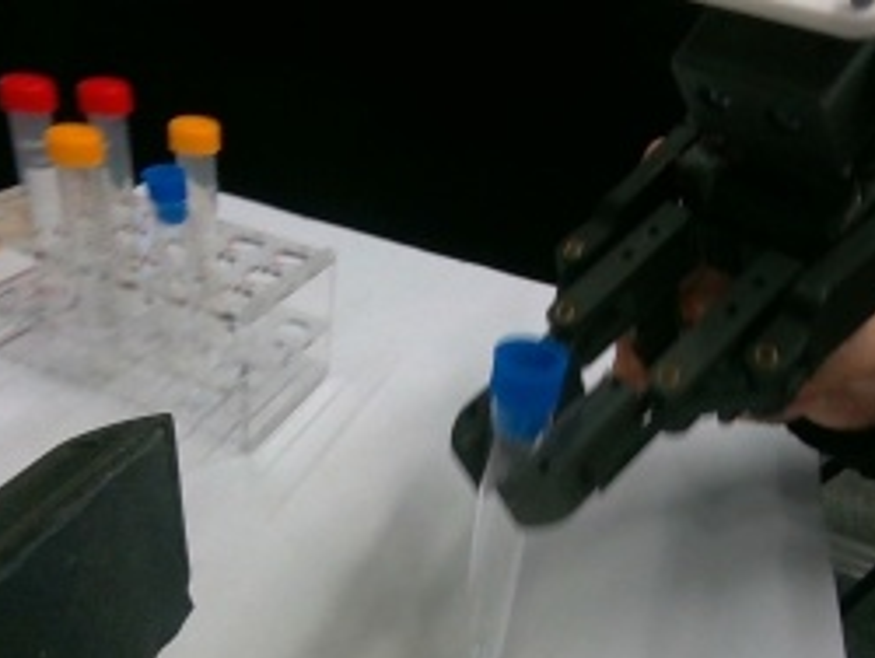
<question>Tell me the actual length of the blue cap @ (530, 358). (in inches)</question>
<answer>0.9</answer>
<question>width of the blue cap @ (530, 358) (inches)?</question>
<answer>0.6</answer>
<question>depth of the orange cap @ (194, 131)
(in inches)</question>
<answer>13.2</answer>
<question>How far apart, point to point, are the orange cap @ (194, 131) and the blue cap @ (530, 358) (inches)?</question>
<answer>9.4</answer>
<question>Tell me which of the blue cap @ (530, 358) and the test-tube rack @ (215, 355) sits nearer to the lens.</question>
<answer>blue cap</answer>
